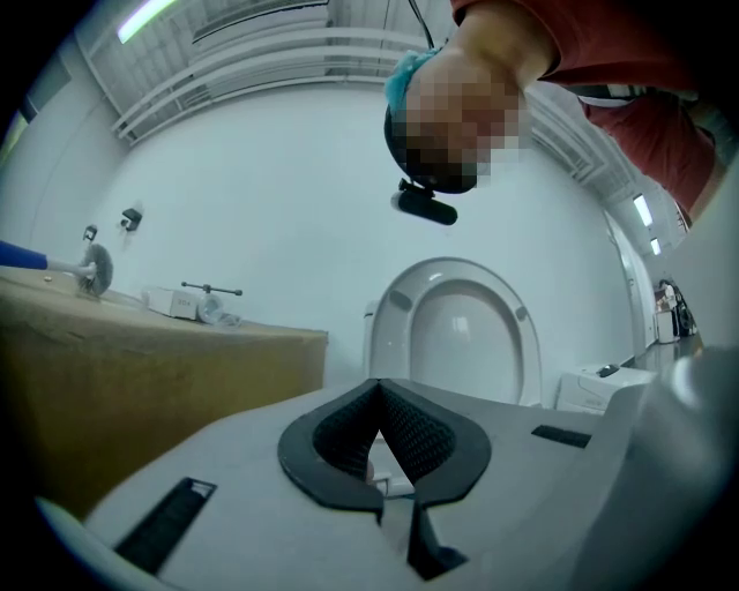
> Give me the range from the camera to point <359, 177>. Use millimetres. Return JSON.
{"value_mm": 642}
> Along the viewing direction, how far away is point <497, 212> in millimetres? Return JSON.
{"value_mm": 689}
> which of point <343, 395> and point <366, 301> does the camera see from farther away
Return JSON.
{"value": "point <366, 301>"}
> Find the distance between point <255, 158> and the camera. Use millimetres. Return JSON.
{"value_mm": 637}
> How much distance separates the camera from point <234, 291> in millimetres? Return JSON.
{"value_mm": 400}
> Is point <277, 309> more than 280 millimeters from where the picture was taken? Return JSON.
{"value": true}
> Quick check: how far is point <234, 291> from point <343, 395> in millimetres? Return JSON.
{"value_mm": 483}
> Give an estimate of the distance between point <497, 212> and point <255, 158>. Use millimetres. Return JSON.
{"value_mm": 1209}
